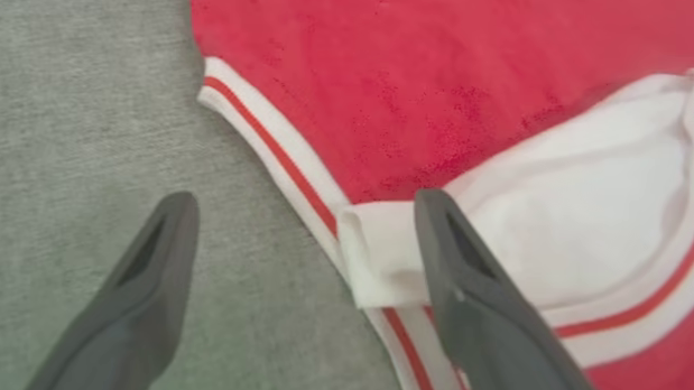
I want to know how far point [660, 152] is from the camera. It's roughly 16.5 cm from the lens.
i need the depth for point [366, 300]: 15.2 cm, roughly.
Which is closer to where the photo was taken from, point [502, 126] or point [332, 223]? The nearer one is point [332, 223].
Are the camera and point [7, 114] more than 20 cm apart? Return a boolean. False
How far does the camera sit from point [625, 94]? Somewhere near 18.1 cm.
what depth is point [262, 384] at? I'd estimate 14.4 cm.
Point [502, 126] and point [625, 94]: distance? About 4.0 cm apart.
